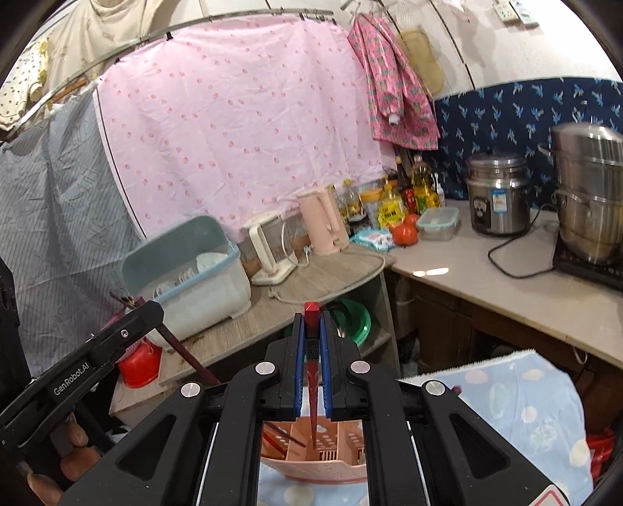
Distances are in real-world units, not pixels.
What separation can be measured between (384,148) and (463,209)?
0.482 metres

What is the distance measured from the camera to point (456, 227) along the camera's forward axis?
813 mm

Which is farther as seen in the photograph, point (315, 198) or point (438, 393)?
point (315, 198)

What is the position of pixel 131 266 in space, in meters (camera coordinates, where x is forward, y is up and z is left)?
(0.635, -0.014, 0.604)

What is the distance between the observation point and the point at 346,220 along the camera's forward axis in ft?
3.378

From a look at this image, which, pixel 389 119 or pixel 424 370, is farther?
pixel 424 370

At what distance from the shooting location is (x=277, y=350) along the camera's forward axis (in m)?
0.092

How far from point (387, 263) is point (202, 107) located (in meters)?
0.863

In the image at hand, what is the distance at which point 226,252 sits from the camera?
77.2 cm

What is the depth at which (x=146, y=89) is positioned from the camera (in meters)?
0.558

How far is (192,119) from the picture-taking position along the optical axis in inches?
27.04

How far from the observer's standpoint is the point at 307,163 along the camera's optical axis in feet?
3.122

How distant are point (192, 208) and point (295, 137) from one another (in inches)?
19.58

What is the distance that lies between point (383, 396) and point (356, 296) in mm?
923

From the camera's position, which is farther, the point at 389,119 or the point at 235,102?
the point at 389,119

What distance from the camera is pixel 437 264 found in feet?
2.147

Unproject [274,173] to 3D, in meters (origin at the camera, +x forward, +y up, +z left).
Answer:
(0.897, 0.349, 0.152)
